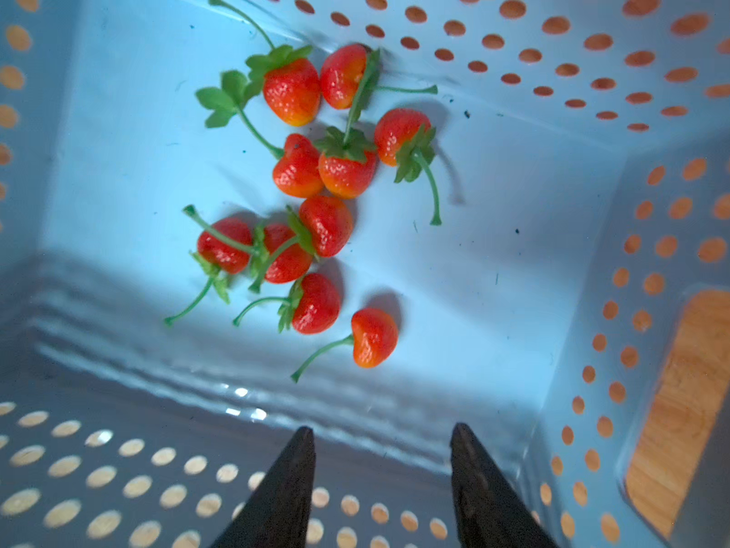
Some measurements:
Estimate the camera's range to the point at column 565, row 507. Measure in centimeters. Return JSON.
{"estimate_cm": 13.4}
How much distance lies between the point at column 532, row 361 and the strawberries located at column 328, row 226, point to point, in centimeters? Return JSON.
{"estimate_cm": 12.5}
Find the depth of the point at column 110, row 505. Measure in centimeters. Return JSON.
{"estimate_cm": 12.8}
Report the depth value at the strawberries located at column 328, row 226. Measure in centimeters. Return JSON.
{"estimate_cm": 14.1}
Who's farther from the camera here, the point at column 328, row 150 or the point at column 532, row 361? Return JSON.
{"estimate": "point at column 532, row 361"}
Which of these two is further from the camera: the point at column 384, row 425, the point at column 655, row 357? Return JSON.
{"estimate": "point at column 384, row 425"}
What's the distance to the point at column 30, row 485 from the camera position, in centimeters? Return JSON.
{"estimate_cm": 12.7}
